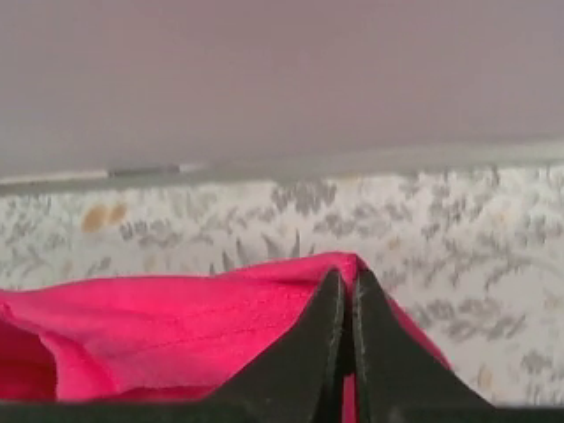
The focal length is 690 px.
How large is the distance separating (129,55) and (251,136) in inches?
5.86

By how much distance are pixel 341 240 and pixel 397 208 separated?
61mm

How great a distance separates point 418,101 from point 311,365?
52.4 cm

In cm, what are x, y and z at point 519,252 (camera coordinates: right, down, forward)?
(19.0, 3.3, 54.0)

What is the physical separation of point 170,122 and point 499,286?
39.2 centimetres

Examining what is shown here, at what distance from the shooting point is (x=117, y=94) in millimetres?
725

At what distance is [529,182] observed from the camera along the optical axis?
56.3 cm

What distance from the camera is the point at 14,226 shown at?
97.2 cm

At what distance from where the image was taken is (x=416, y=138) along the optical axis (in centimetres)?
64.4

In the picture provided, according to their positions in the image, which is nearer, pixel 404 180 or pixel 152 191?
pixel 404 180

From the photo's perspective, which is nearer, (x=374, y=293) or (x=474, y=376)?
(x=374, y=293)

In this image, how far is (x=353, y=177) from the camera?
26.53 inches

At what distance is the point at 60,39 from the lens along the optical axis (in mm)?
657

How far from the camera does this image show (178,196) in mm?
810

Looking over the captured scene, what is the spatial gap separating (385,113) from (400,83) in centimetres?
5.2

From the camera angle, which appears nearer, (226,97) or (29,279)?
(226,97)

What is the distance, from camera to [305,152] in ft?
2.39

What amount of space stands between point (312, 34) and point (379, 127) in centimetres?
13.4

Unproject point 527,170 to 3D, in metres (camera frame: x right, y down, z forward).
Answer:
(0.209, -0.035, 0.569)

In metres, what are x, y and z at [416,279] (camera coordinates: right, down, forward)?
(0.115, 0.058, 0.583)

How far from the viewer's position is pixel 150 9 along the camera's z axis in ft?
1.89

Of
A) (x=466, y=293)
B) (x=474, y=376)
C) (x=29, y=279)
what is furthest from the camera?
(x=29, y=279)

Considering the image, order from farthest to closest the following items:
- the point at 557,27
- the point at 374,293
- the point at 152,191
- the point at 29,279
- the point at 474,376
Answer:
the point at 29,279, the point at 152,191, the point at 474,376, the point at 557,27, the point at 374,293
